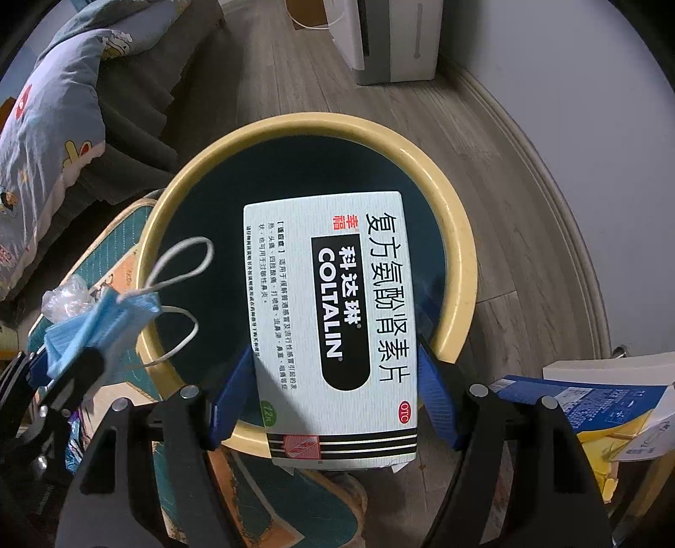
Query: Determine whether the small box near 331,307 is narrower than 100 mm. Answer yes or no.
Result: yes
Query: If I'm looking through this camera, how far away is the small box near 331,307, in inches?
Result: 4.1
